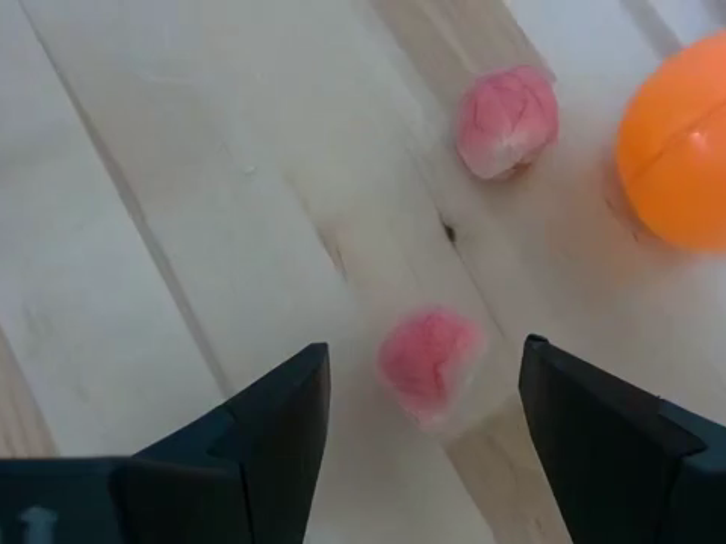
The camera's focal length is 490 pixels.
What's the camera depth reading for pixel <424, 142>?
5.8 inches
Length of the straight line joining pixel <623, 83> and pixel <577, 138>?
1.0 inches
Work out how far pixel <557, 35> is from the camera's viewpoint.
6.1 inches
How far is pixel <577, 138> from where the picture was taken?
5.8 inches
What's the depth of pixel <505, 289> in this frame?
5.5 inches
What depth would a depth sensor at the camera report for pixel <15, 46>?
6.0 inches
